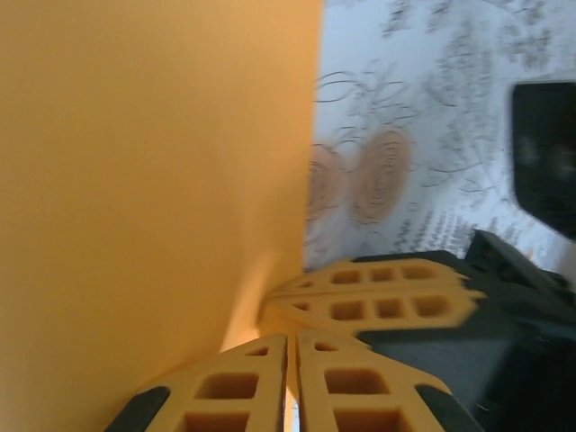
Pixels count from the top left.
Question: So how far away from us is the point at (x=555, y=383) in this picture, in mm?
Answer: 89 millimeters.

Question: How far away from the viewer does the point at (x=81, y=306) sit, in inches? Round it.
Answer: 3 inches.

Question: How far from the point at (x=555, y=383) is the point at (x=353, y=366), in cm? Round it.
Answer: 6 centimeters.

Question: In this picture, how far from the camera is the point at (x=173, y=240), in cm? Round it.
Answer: 8 centimeters.

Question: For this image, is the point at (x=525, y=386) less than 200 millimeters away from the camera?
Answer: Yes.

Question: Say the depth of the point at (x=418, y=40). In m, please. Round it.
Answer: 0.13 meters.

